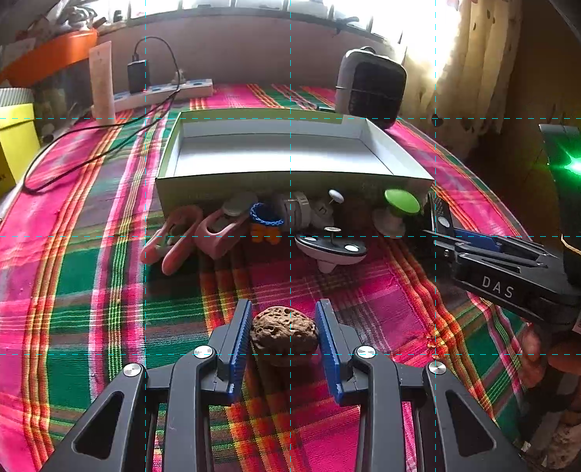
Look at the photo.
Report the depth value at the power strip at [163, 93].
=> 350 millimetres.
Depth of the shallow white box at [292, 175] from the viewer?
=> 164 millimetres.
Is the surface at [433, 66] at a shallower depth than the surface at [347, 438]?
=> Nope.
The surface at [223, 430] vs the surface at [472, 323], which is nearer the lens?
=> The surface at [223, 430].
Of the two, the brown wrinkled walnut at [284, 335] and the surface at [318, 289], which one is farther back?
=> The surface at [318, 289].
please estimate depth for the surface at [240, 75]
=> 535 millimetres.
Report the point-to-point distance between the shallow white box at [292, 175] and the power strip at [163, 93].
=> 380 millimetres.
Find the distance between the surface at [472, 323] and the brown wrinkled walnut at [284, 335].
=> 152 millimetres.
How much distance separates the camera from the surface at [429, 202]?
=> 204 millimetres.
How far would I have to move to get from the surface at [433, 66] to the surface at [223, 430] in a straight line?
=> 969 millimetres.
